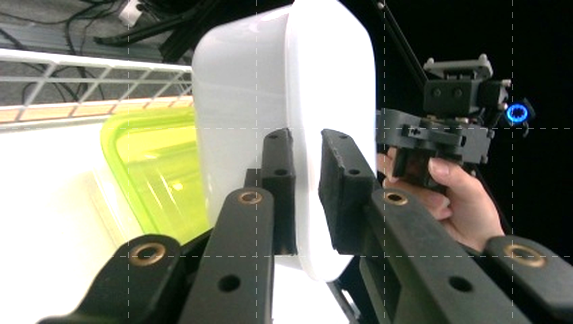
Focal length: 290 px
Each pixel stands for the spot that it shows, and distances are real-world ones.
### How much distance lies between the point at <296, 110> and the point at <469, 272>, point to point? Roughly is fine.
8cm

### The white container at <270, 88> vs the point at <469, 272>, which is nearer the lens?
The point at <469, 272>

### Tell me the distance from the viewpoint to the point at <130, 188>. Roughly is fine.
13cm

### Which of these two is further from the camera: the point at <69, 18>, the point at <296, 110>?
The point at <69, 18>

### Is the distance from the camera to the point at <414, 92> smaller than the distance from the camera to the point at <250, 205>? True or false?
False

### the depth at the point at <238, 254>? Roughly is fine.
6cm

